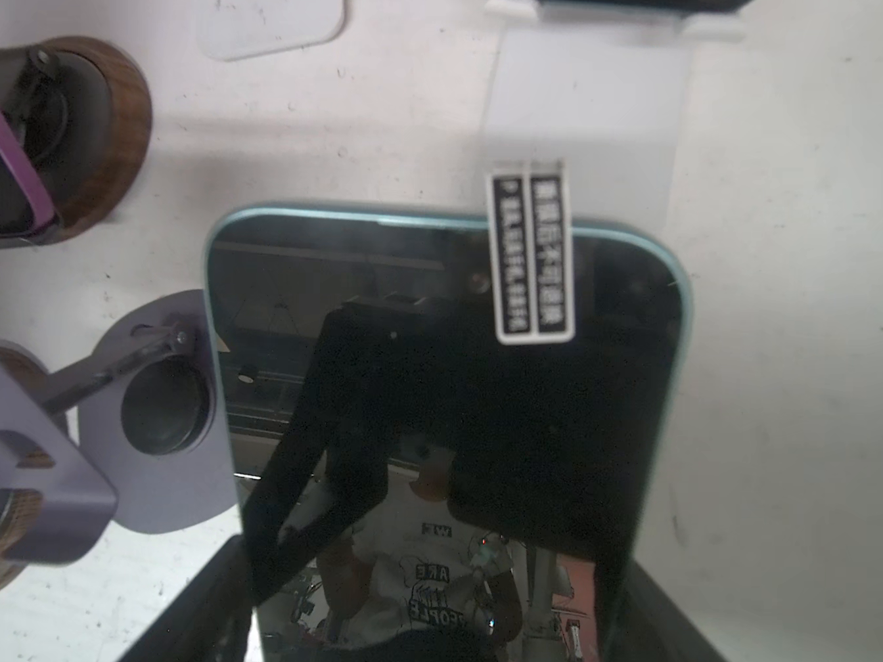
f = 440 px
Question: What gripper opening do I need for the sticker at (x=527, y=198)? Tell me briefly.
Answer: Approximately 1.1 cm.

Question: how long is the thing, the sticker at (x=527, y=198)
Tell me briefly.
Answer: Roughly 2.3 cm at its longest.

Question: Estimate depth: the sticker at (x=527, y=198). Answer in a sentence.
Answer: It's 5.8 cm away.

